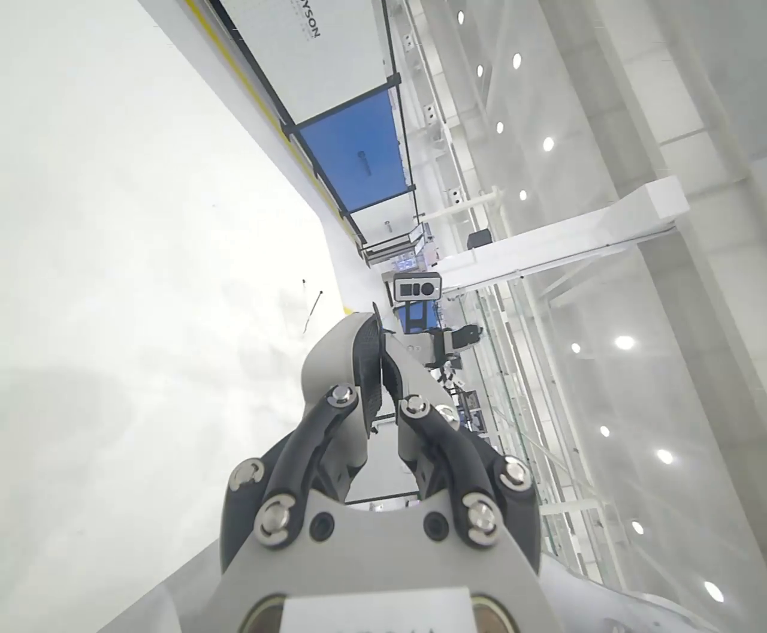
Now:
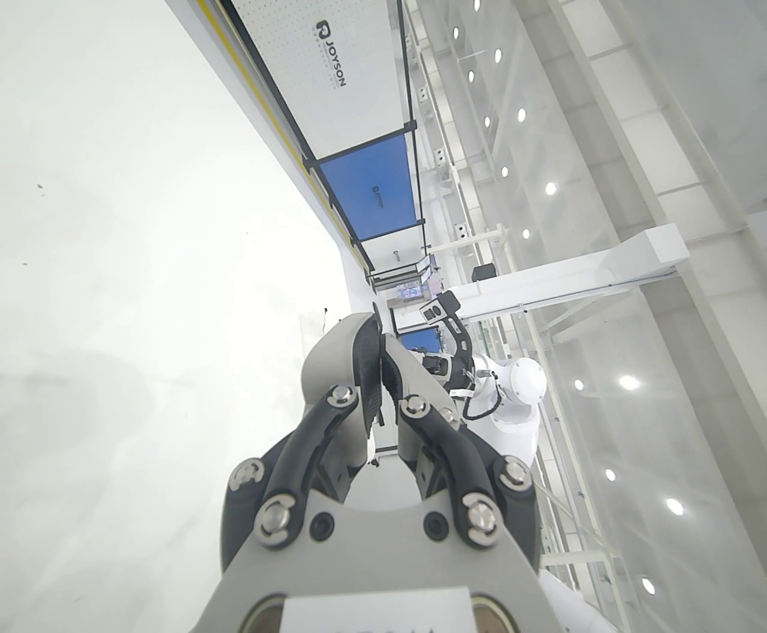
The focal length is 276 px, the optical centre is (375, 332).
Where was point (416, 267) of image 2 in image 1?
[409, 237]
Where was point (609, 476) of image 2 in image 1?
[603, 433]
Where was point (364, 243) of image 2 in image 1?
[354, 215]
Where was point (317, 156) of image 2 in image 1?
[296, 120]
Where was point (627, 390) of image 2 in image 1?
[622, 350]
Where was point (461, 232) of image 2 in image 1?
[456, 197]
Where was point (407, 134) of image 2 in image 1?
[391, 90]
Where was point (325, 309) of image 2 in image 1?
[303, 281]
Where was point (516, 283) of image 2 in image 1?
[512, 248]
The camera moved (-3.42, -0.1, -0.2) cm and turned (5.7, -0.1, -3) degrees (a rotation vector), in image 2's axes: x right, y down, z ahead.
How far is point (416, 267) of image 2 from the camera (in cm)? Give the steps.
Same point in image 1: (409, 237)
Lens distortion: small
With the camera's turn undone = (409, 237) rotated by (-5.7, 0.1, 3) degrees = (413, 269)
Disparity in x = 413 − 416 = -3 px, too small to triangulate
Depth by eye ≈ 424.1 cm
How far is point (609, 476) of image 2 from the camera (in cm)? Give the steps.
Same point in image 1: (603, 433)
Lens distortion: small
With the camera's turn undone = (603, 433) rotated by (-5.7, 0.1, 3) degrees = (608, 478)
Disparity in y = 478 − 476 = 2 px, too small to triangulate
Depth by eye ≈ 344.3 cm
